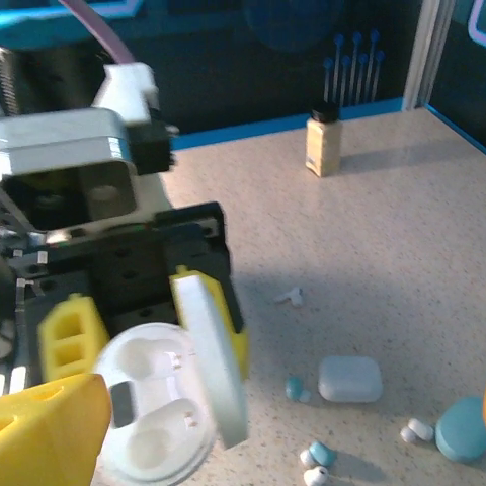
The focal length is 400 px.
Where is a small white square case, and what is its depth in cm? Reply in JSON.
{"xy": [350, 379], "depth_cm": 37.0}
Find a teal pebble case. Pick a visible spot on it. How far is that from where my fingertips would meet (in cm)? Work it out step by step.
Where the fingertips would meet: pixel (295, 394), depth ≈ 9.3 cm
Teal pebble case: pixel (464, 427), depth ≈ 33.4 cm
Ahead = object depth - fingertip depth = 33.4 - 9.3 = 24.1 cm
Right of the fingertips ≈ 14.7 cm
Down from the fingertips ≈ 11.9 cm
Total distance = √(ahead² + right² + down²) = √(24.1² + 14.7² + 11.9²) = 30.6 cm
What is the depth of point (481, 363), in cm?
40.4
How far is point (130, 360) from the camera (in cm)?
14.7
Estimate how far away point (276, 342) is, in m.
0.420
